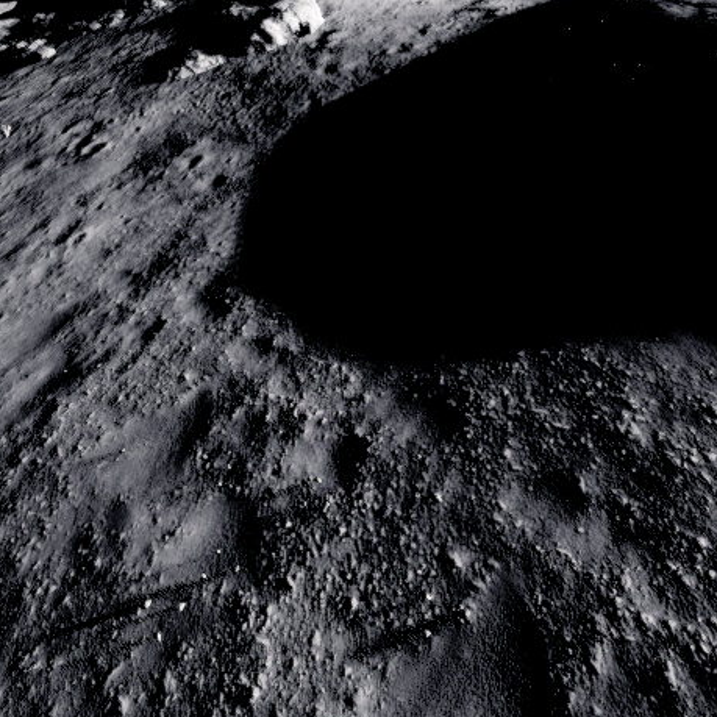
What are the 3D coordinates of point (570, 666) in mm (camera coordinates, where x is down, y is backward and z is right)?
(2003, -3327, 1392)

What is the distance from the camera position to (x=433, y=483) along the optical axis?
15.0ft

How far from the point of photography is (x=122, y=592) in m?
4.53

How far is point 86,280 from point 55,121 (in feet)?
42.2

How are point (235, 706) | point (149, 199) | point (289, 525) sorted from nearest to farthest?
point (235, 706), point (289, 525), point (149, 199)

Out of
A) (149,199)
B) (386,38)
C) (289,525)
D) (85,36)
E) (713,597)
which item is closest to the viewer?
(713,597)

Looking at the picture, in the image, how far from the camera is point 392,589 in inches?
158

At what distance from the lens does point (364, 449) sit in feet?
16.7

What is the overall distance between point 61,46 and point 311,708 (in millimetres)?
34747

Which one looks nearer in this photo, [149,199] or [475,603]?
[475,603]

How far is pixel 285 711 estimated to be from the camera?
141 inches

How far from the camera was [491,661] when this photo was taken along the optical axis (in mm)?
3451

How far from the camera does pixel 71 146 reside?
15.9 metres

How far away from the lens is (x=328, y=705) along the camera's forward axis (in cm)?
354

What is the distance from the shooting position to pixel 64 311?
8540mm

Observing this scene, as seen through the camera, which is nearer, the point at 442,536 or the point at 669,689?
the point at 669,689

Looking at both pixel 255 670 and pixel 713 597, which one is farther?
pixel 255 670

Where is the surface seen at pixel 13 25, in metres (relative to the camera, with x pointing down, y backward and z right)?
(-20.75, -30.75, -21.45)

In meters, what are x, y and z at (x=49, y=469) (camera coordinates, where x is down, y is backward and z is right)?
(1.24, -5.83, -3.50)

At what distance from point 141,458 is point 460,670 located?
3.88m

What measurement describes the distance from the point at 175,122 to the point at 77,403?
12.6m

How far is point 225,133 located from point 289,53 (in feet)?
23.4

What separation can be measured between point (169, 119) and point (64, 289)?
9.64 meters
